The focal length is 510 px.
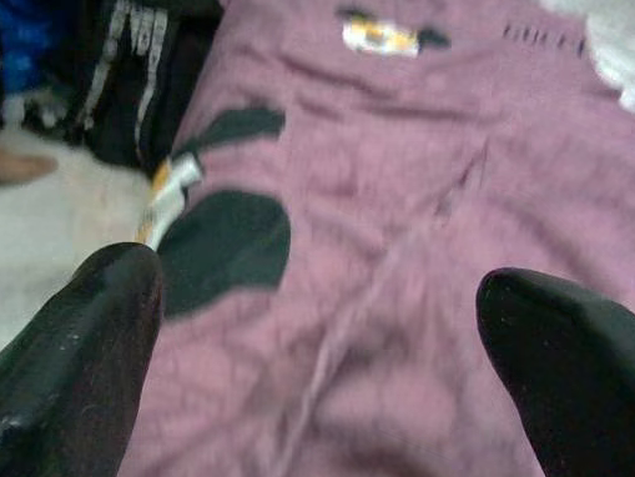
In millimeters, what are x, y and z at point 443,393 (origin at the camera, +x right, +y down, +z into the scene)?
(35, 44, 144)

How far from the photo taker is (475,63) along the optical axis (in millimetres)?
552

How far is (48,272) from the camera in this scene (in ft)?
2.478

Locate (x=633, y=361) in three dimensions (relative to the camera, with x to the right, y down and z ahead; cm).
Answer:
(3.9, 1.5, 6.5)

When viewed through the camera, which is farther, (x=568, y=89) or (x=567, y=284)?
(x=568, y=89)

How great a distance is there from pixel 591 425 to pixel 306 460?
3.01 inches

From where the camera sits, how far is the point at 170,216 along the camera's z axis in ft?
0.955

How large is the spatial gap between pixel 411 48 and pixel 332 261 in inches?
15.34

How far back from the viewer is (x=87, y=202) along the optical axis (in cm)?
87.0

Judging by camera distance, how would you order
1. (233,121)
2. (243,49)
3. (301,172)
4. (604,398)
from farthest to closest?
(243,49) → (233,121) → (301,172) → (604,398)

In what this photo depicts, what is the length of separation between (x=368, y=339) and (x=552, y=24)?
68.1 cm

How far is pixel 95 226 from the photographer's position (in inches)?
32.89

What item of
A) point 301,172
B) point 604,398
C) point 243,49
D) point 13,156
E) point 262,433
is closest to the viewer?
point 604,398

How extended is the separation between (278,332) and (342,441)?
3.11 inches

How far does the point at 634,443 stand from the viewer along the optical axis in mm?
63

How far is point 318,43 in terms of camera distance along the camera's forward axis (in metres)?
0.516

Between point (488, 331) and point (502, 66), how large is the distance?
1.717 feet

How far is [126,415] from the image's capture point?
0.266ft

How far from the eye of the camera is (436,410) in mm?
141

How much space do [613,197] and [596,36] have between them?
671 mm

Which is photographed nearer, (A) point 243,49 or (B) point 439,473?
(B) point 439,473

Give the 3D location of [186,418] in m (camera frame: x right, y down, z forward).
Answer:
(-0.046, 0.063, 0.173)

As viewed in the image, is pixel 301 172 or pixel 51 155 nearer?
pixel 301 172
